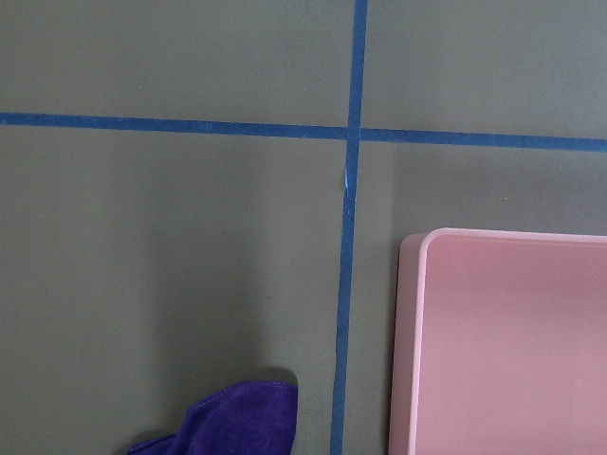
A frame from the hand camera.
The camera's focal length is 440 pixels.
> At what distance from the camera does the point at column 100, row 274 appear in cm?
36.7 cm
> From this vantage point, how far off is the point at column 357, row 162 in cm?
36.1 cm
> Tell me if the point at column 45, row 434 is beyond 70 cm from the camera. Write 1 for yes and 0 for no.
0
> How far does the point at column 321, row 254 lie from the point of view of this shot in cm?
36.4 cm
> Say how far the point at column 585, row 108 is from the point at column 45, row 434. Answer in cm.
52.6 cm
> Compute the depth of the point at column 15, row 267 in camera coordinates. Answer in cm.
36.7 cm
> How far off is the point at column 107, row 113 from whoever took this picture in cm?
36.2 cm
